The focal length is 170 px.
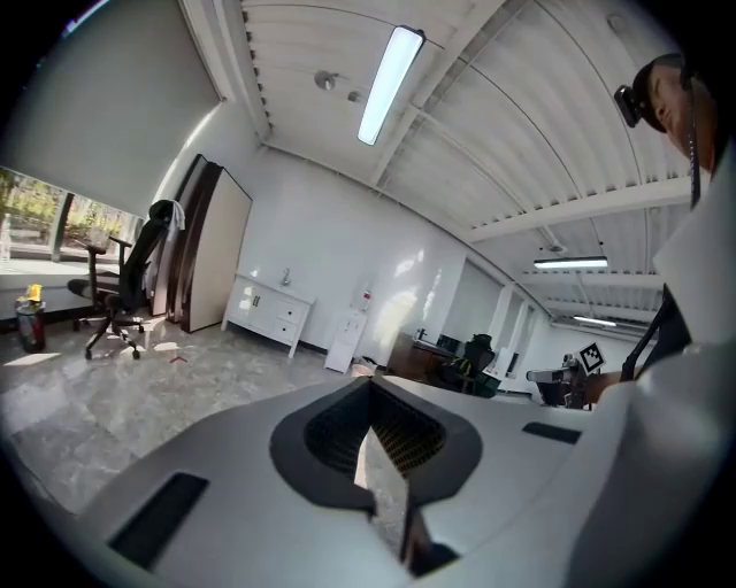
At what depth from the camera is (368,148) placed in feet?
6.380

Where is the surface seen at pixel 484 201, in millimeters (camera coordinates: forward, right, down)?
(2018, 1649, -1324)

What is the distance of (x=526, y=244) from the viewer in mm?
2341

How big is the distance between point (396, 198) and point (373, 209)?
41.8cm

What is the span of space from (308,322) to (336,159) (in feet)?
8.520

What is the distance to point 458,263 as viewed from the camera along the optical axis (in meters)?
3.121

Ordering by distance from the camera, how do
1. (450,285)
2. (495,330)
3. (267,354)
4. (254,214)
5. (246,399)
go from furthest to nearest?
1. (495,330)
2. (450,285)
3. (254,214)
4. (267,354)
5. (246,399)

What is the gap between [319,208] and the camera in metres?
2.483

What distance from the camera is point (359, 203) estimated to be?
2621mm

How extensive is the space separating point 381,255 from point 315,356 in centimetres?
187.1

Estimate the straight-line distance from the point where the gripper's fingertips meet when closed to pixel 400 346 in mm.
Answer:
2630

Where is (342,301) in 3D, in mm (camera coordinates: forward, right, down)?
(2664, -399, 103)

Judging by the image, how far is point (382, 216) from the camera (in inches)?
107.15

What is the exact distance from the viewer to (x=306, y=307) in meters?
2.100

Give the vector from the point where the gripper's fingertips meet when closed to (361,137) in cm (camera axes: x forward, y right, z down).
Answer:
(132.2, -7.2, -168.5)

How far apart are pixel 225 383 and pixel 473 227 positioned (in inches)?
156.68

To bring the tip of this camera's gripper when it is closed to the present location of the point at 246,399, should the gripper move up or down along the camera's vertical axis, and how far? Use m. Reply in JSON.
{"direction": "down", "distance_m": 0.760}

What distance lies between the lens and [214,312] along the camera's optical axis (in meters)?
1.819

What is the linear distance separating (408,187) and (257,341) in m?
3.194

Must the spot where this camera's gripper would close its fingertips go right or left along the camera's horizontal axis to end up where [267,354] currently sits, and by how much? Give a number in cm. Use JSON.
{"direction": "left", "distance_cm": 122.7}

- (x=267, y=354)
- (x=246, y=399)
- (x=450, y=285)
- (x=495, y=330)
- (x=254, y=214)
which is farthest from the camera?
(x=495, y=330)

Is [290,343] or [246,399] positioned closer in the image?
[246,399]

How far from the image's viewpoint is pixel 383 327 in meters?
2.847

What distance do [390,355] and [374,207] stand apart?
2.490 meters

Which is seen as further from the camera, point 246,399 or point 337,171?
point 337,171

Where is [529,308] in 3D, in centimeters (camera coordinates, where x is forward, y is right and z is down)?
(387.1, 456.2, 38.3)

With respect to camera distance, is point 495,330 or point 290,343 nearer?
point 290,343
